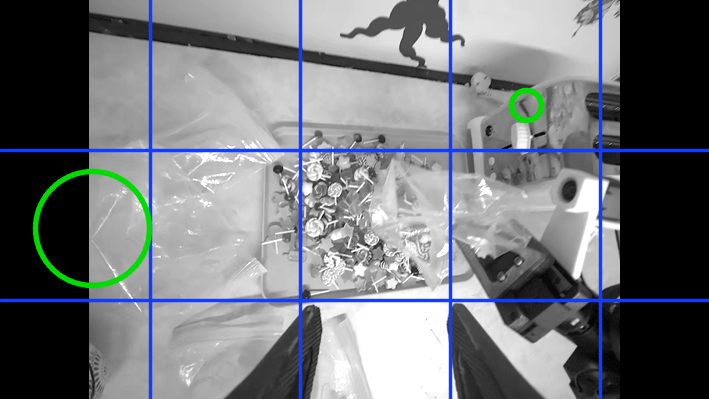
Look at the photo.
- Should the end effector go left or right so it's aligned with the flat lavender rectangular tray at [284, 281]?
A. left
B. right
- A
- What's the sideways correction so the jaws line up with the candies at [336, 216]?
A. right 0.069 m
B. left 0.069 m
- B
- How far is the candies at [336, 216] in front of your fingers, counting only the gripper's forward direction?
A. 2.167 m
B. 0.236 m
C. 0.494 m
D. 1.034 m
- B
